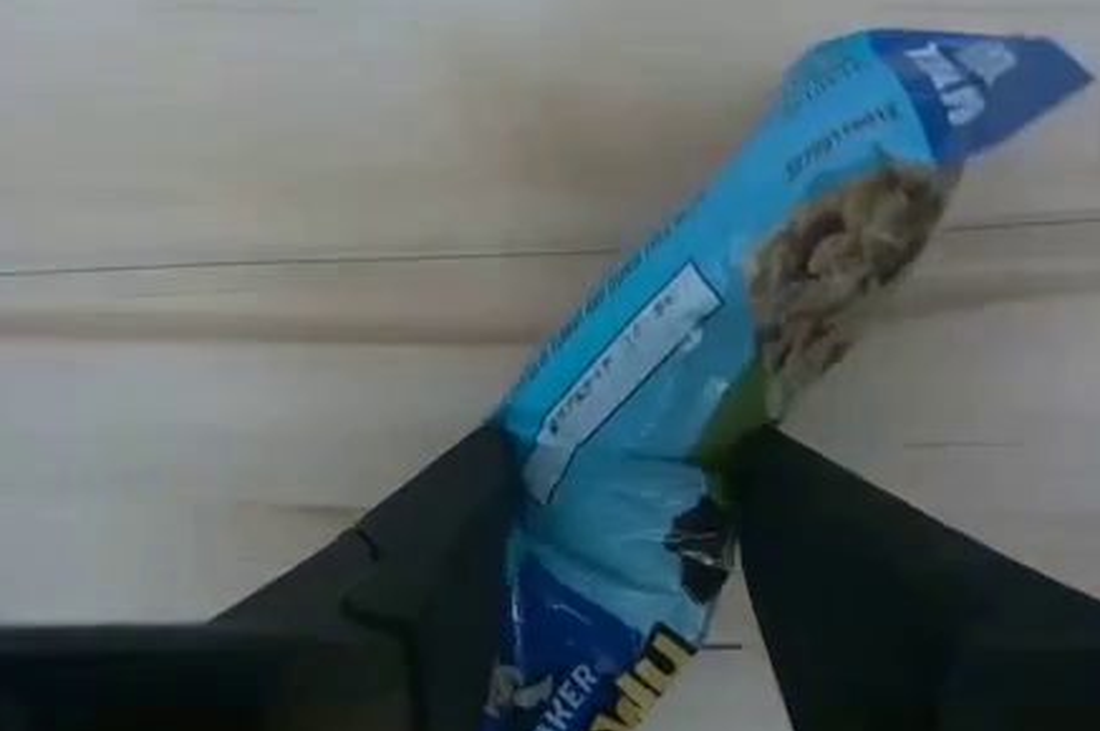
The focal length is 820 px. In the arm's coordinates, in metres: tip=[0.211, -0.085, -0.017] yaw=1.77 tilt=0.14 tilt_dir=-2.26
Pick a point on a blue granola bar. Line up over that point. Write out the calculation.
Blue granola bar: pixel (743, 339)
Going straight down, the gripper lands at: (619, 455)
Gap right in the picture ~ 0.012 m
Gap up in the picture ~ 0.022 m
Picture right, in the arm's axes = (cos(yaw), sin(yaw)) = (cos(1.77), sin(1.77)) = (-0.198, 0.980)
Picture up, in the arm's axes = (-sin(yaw), cos(yaw)) = (-0.980, -0.198)
Move = gap right * picture right + gap up * picture up = 0.012 * (-0.198, 0.980) + 0.022 * (-0.980, -0.198) = (-0.024, 0.007) m
Goal = tip + move = (0.211, -0.085) + (-0.024, 0.007) = (0.187, -0.078) m
Distance to move = sqrt((-0.024)**2 + 0.007**2) = 0.025 m
Already lined up (within 0.02 m)? 0.025 >= 0.02, so no
